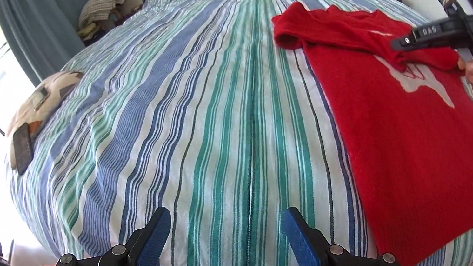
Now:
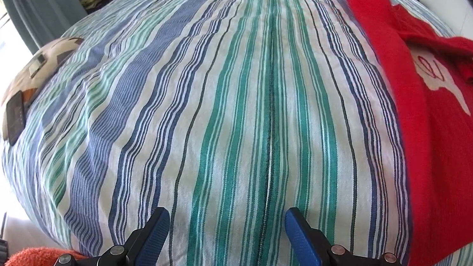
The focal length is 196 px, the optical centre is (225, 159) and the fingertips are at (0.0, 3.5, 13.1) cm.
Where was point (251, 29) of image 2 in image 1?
[235, 60]
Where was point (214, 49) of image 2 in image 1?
[202, 83]
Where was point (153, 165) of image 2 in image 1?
[155, 190]
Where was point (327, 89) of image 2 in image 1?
[303, 110]
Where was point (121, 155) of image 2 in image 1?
[127, 183]
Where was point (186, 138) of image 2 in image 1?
[181, 166]
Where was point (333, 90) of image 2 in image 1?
[308, 111]
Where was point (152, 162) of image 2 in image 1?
[154, 188]
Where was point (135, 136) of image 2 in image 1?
[138, 167]
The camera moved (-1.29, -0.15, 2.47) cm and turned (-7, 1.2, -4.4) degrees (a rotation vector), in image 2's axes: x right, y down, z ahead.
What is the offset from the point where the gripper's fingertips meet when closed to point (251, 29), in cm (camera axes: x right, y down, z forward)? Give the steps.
In image 1: (235, 60)
Lens distortion: too large to triangulate
Depth ≈ 20.8 cm
Right of the camera ≈ 3.4 cm
Down from the camera ≈ -16.4 cm
Offset = (right, down, depth) − fingertips = (3.4, -16.4, 20.8) − (0.0, 3.5, 13.1) = (3.4, -19.9, 7.7) cm
Is that point where the fingertips would close? no
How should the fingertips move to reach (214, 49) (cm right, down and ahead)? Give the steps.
In image 1: (202, 83)
Lens distortion: large, but it has little effect on this depth
Corrected for the turn = (202, 83) rotated by (7, -1.2, 4.4) degrees = (204, 52)
Parallax in x = 204 − 214 = -10 px
Pixels from centre = 204 − 225 = -21 px
Depth = (focal length × move right − pixels from centre × move ahead) ÷ parallax = (196 × (-1.29) − (-21) × 2.47) ÷ (-10) = (-252.84 − (-51.87)) ÷ (-10) = -200.97 ÷ (-10) = 20.1 cm
Right of the camera ≈ -1.2 cm
Down from the camera ≈ -12.7 cm
Offset = (right, down, depth) − fingertips = (-1.2, -12.7, 20.1) − (0.0, 3.5, 13.1) = (-1.2, -16.2, 7.0) cm
Is that point where the fingertips would close? no
